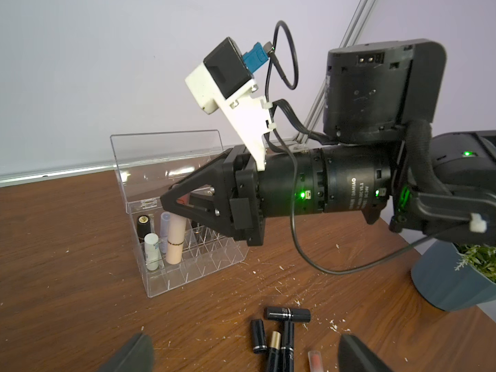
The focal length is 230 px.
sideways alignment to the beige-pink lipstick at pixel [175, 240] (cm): left 8
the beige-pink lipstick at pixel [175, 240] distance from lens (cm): 26
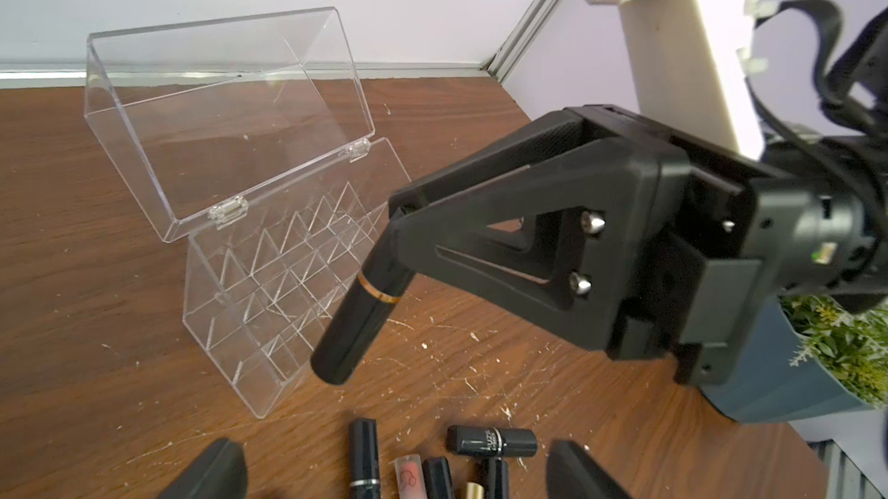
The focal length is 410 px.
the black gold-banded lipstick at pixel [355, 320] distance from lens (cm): 16
